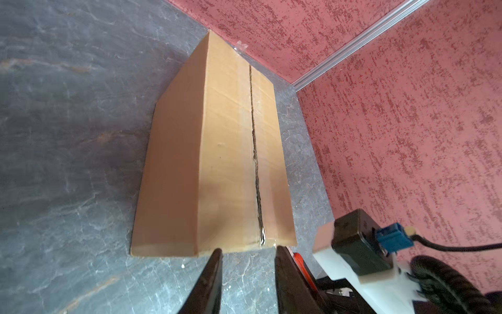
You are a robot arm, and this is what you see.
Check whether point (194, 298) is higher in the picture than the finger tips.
no
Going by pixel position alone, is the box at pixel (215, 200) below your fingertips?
no
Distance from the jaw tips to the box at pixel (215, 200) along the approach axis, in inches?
2.1 inches
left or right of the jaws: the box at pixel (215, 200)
left
